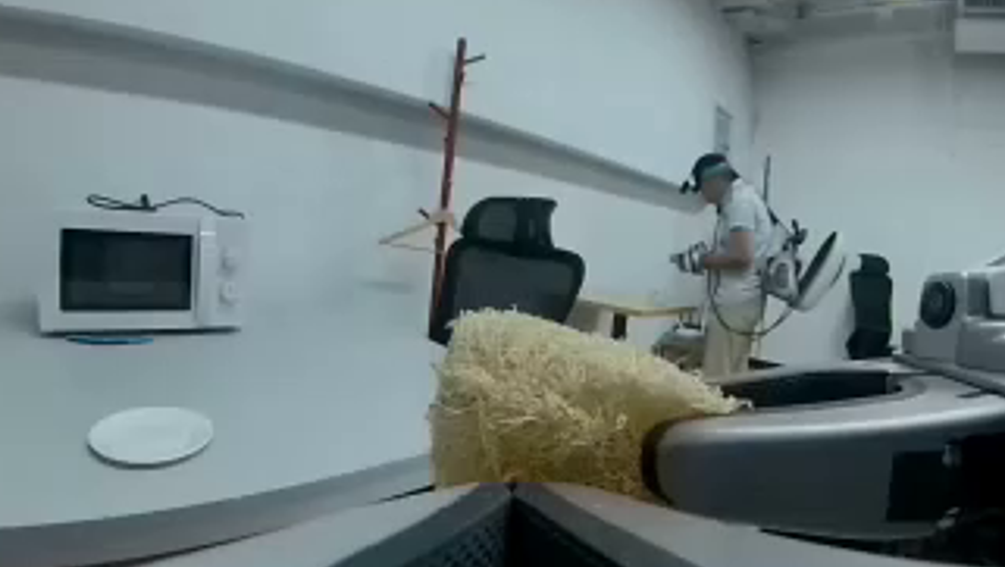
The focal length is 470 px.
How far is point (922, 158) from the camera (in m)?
3.170
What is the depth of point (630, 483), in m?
0.117
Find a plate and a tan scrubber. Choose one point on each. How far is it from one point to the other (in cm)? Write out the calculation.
Plate: pixel (145, 436), depth ≈ 47.1 cm
Tan scrubber: pixel (536, 399), depth ≈ 12.0 cm
Difference in the image plane ≈ 48.1 cm
Depth difference = 47.1 - 12.0 = 35.1 cm
Distance = √(difference in the image plane² + depth difference²) = √(48.1² + 35.1²) = 59.5 cm
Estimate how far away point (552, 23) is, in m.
2.119
